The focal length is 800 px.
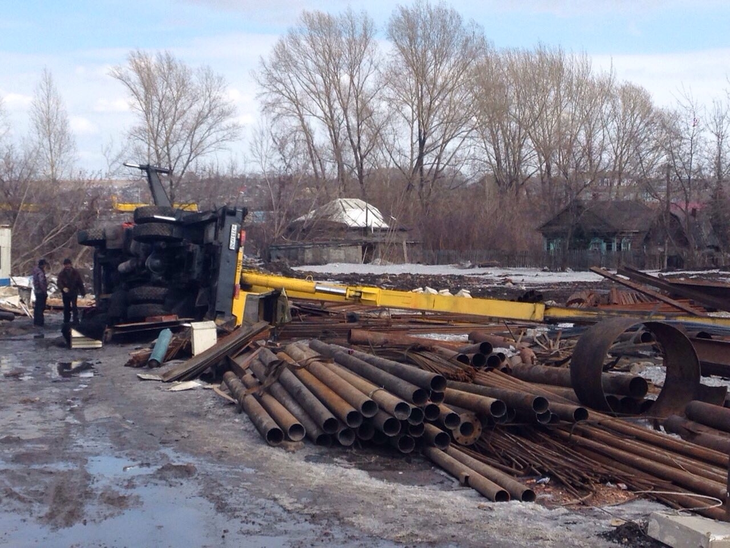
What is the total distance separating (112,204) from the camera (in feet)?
129

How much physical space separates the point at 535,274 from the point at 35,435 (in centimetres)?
3893

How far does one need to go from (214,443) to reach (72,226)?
3075 centimetres

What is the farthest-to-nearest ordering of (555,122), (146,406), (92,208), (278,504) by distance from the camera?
1. (555,122)
2. (92,208)
3. (146,406)
4. (278,504)

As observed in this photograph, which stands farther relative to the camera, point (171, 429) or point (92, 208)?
point (92, 208)

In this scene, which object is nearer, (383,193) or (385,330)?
(385,330)

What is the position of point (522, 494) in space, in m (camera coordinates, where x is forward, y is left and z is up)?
(6.02, -1.19, -1.66)

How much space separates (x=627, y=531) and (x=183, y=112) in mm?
66129

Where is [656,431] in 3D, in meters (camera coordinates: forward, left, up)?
(7.46, -2.72, -1.47)

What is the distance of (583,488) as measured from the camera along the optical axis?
20.7 ft

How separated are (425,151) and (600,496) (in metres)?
68.9

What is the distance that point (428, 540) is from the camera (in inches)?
207

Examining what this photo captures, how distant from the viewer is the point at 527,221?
69938 mm

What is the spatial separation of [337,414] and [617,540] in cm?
296

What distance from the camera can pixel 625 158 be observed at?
66.8 m

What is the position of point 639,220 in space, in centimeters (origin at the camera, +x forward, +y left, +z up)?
(6056, -2084, 409)

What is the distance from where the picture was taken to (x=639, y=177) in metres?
66.0

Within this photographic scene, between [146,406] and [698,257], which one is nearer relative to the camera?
[146,406]

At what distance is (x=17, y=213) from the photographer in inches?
1375

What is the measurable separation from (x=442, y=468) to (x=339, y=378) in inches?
68.2

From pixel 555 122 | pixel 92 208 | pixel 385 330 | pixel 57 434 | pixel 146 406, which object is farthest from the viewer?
pixel 555 122

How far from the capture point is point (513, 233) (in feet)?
215

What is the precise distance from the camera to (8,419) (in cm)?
892
